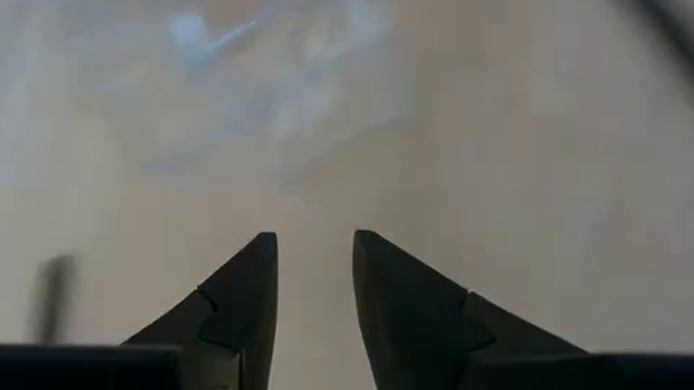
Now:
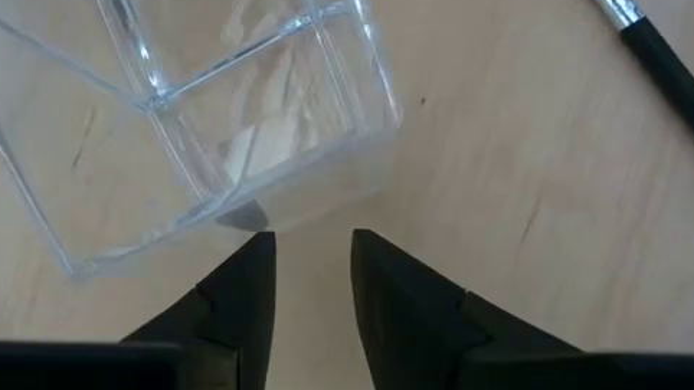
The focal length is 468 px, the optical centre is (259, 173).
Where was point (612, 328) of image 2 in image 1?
[601, 244]
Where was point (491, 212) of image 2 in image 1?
[492, 147]
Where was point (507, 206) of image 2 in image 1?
[506, 141]
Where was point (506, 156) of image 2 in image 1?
[505, 96]
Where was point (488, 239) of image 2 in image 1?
[489, 171]
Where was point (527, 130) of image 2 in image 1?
[525, 71]
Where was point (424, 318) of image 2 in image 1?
on the gripper
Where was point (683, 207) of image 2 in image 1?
[669, 133]
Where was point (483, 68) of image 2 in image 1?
[483, 16]
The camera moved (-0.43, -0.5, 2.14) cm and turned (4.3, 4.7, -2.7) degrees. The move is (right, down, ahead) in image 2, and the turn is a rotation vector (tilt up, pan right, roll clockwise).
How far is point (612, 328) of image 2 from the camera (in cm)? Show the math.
Same point in image 1: (601, 244)
Lens distortion: small
With the camera's turn undone = (601, 244) rotated by (-4.3, -4.7, 2.7) degrees = (546, 290)
Disparity in x = 546 − 612 = -66 px
Pixels from centre = 546 − 259 = 287 px
Depth = (focal length × move right − pixels from centre × move ahead) ÷ disparity = (468 × (-0.43) − 287 × 2.14) ÷ (-66) = (-201.24 − 614.18) ÷ (-66) = -815.42 ÷ (-66) = 12.4 cm
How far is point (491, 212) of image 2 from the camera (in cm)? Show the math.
Same point in image 1: (492, 147)
Lens distortion: small
With the camera's turn undone = (492, 147) rotated by (-4.3, -4.7, 2.7) degrees = (446, 192)
Disparity in x = 446 − 491 = -45 px
Pixels from centre = 446 − 259 = 187 px
Depth = (focal length × move right − pixels from centre × move ahead) ÷ disparity = (468 × (-0.43) − 187 × 2.14) ÷ (-45) = (-201.24 − 400.18) ÷ (-45) = -601.42 ÷ (-45) = 13.4 cm
